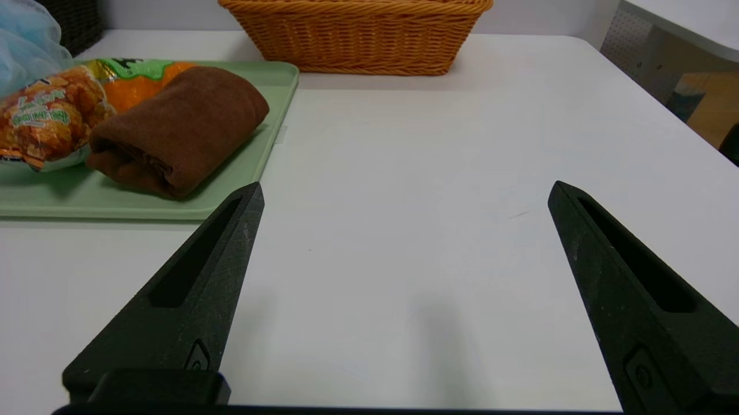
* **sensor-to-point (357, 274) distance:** 9.1 inches
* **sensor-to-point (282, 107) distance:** 15.3 inches
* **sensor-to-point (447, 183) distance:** 11.8 inches
